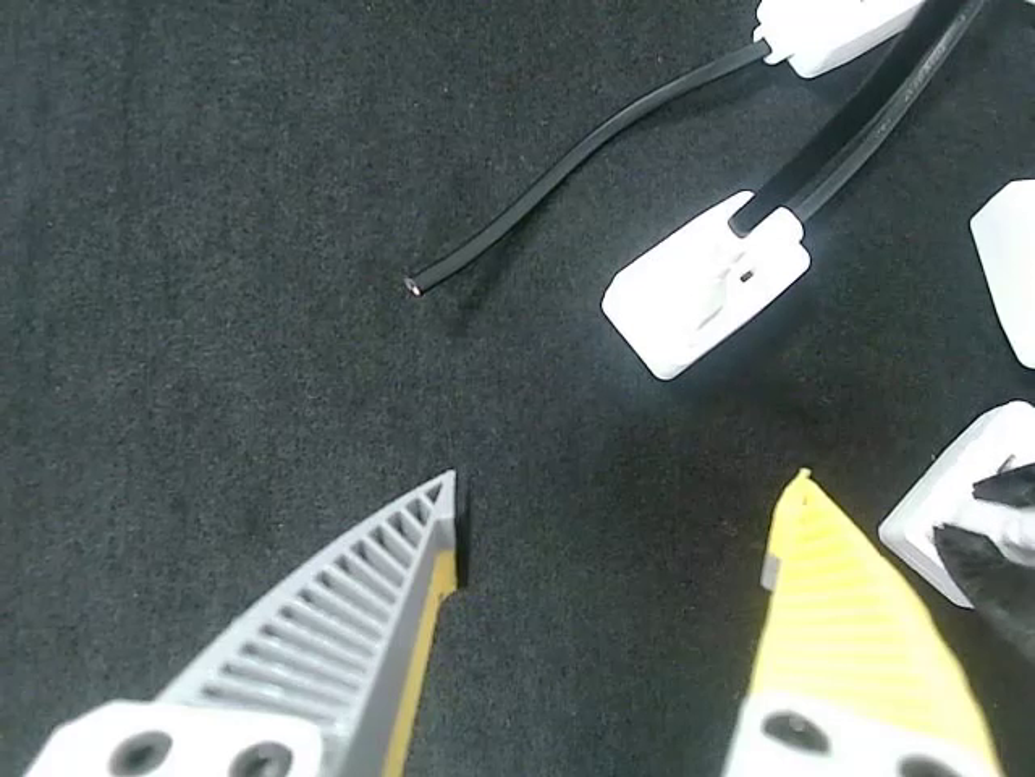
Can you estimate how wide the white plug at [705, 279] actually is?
Looks like 2.8 centimeters.
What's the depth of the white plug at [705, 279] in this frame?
About 16.7 centimeters from the camera.
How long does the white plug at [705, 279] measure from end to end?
It's 5.2 centimeters long.
